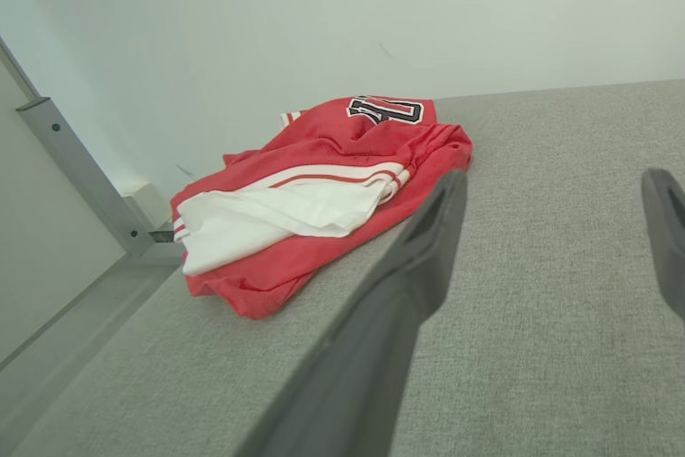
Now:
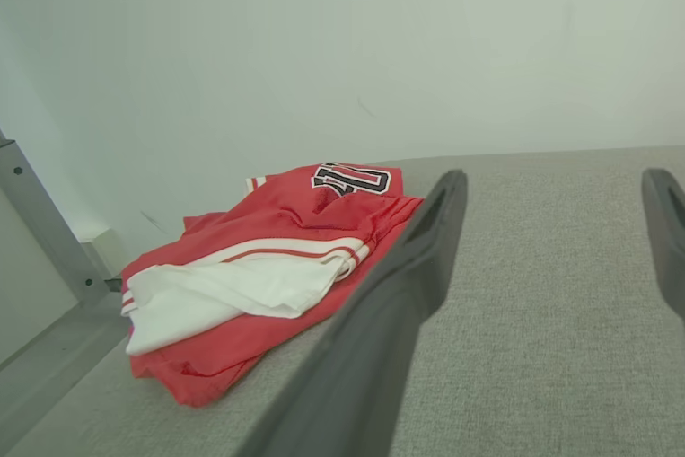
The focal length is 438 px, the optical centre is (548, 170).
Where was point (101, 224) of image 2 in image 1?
[140, 178]
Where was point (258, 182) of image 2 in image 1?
[293, 116]
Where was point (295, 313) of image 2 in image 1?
[343, 232]
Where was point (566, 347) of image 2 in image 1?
[613, 257]
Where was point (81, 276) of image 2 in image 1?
[126, 228]
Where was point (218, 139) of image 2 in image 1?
[245, 89]
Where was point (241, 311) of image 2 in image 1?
[291, 233]
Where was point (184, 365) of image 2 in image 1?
[241, 281]
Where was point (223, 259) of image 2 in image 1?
[269, 185]
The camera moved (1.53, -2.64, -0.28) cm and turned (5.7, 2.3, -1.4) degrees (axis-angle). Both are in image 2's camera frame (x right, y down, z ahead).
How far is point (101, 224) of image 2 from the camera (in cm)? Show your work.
Same point in image 1: (140, 178)
Lens distortion: too large to triangulate
Depth by eye ≈ 75.4 cm
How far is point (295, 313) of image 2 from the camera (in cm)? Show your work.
Same point in image 1: (343, 232)
Lens distortion: small
Without the rotation = (343, 232) rotated by (-5.7, -2.3, 1.4) degrees = (315, 273)
Disparity in y = 273 - 313 = -40 px
Pixels from centre = 273 - 170 = 103 px
Depth = (focal length * move down - pixels from centre * move ahead) / disparity = (438 * (-2.64) - 103 * (-0.28)) / (-40) = (-1156.32 - (-28.84)) / (-40) = -1127.48 / (-40) = 28.2 cm
